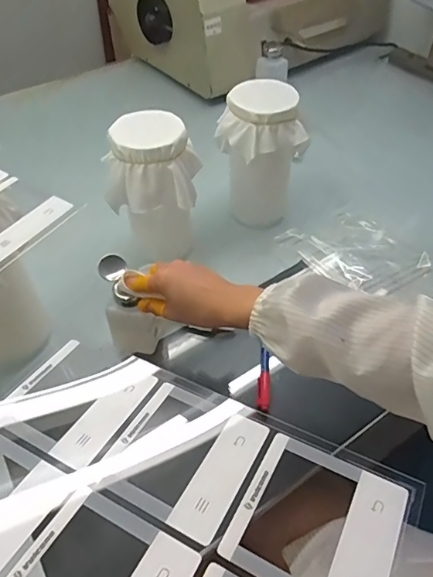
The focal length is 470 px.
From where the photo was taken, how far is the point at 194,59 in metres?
0.938

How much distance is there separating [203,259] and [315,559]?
0.444 m

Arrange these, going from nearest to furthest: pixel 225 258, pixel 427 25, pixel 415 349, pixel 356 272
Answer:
pixel 415 349
pixel 356 272
pixel 225 258
pixel 427 25

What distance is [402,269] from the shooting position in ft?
2.273

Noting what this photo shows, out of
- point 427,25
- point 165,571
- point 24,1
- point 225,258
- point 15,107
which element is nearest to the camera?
point 165,571

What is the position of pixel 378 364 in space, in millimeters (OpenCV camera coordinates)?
(133, 62, 390)

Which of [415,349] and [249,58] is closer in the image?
[415,349]

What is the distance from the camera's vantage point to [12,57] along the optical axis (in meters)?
1.887

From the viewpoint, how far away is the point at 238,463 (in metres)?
0.312

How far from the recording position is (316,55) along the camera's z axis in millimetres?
977

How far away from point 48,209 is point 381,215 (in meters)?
0.877

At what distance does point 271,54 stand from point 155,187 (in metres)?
0.499

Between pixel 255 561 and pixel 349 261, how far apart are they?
50.1cm

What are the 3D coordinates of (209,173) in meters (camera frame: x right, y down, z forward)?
(-0.015, -0.258, 1.053)

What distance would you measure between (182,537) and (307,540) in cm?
31.6

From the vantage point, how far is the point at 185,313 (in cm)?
49.4

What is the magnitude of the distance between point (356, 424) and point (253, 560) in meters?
0.404

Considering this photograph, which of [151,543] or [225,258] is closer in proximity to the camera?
[151,543]

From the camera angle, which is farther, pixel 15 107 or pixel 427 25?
pixel 15 107

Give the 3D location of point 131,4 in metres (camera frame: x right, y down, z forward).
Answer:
(-0.189, -0.636, 1.036)

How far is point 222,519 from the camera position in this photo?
283 millimetres

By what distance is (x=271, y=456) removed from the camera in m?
0.315

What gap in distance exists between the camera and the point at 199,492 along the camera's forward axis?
0.296 metres
